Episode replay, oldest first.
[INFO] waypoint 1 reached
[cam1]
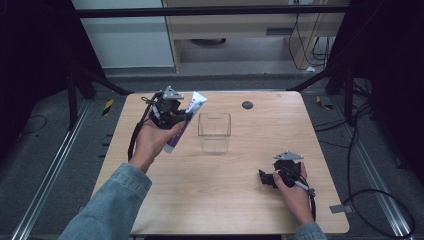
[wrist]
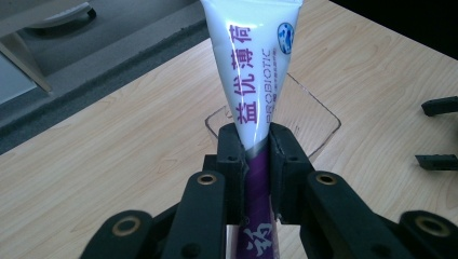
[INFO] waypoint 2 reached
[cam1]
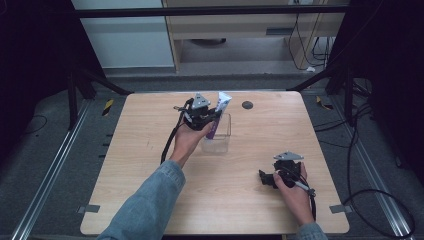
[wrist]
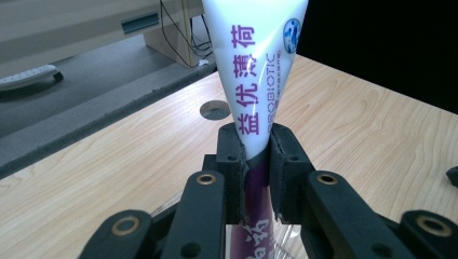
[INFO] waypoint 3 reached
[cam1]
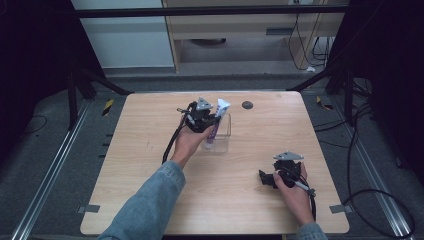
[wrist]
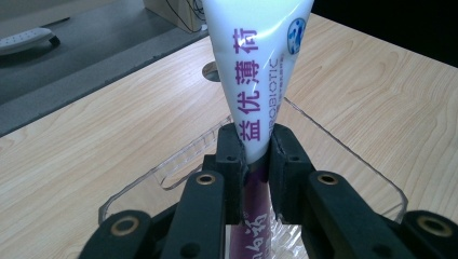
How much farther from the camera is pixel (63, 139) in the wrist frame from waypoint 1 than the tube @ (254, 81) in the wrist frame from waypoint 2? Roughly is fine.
284 mm
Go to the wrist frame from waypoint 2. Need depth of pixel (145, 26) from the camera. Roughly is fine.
1308 mm
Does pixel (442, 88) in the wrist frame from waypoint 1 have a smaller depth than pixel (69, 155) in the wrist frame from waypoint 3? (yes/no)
no
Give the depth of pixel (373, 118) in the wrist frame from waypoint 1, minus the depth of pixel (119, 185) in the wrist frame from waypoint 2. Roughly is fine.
86 mm
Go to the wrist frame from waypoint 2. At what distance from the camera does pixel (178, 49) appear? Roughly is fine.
1614 mm
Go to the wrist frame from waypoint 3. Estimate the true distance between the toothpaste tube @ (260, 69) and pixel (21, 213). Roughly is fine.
257 mm
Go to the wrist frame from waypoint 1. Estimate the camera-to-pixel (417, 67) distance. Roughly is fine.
406 mm
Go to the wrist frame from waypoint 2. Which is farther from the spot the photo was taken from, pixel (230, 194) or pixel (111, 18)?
pixel (111, 18)
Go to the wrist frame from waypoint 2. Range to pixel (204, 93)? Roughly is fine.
399 mm
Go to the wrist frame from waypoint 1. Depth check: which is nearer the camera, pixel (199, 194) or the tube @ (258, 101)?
pixel (199, 194)
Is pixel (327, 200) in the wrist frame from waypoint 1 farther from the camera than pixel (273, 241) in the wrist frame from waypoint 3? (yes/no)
no
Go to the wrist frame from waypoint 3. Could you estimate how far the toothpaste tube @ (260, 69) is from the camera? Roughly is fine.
81 mm
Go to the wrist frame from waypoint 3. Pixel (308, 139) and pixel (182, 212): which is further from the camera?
pixel (308, 139)
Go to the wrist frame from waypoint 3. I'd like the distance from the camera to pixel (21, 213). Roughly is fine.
211 mm
